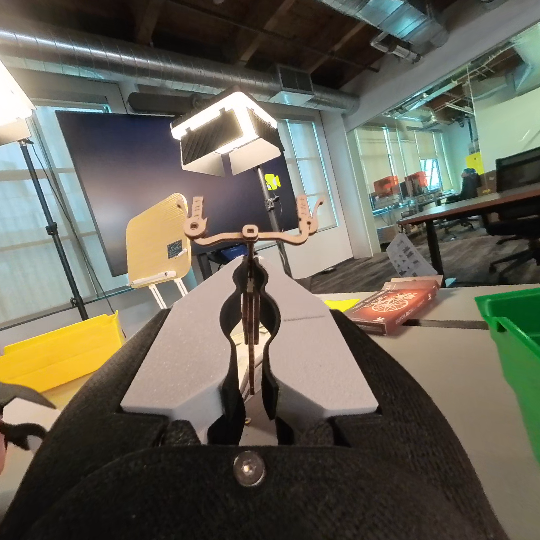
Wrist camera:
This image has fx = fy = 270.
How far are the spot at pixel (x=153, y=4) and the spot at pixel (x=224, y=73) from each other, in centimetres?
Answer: I'd say 86.0 centimetres.
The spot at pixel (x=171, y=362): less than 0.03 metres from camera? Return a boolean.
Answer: false
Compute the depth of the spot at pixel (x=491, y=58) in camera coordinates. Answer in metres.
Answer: I'd say 4.419 metres.
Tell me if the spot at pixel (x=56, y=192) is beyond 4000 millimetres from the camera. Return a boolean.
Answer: false
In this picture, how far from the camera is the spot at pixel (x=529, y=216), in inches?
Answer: 91.5 inches.
